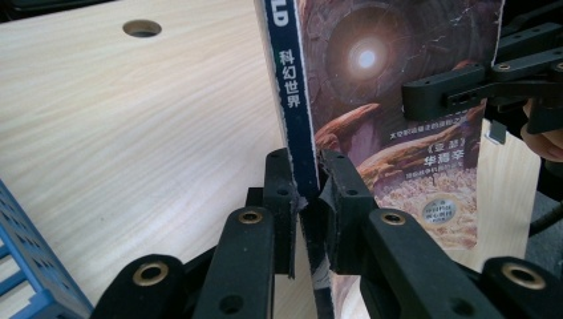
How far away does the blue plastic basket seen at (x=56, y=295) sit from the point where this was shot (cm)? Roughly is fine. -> 12 cm
